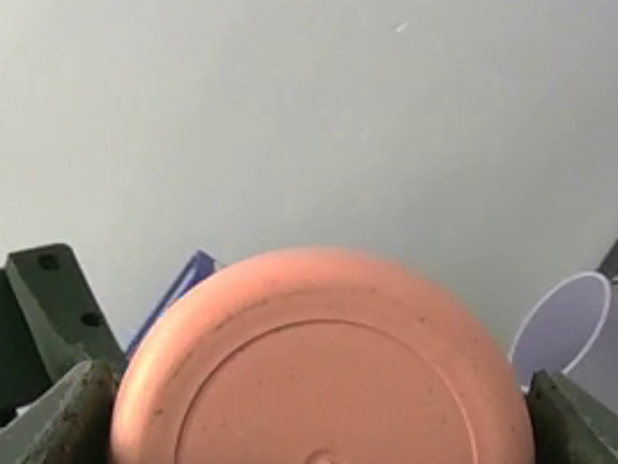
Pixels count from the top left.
Distance of the spot at pixel [382, 83] from camera < 40 cm?
No.
If I'm looking through this camera, how far away is the spot at pixel [488, 88]? Report lengths in cm. Digits only.
81.5
the spot at pixel [189, 419] vs the spot at pixel [575, 345], which is further away
spot at pixel [575, 345]
The spot at pixel [166, 173]: less than 40 cm from camera?
No.
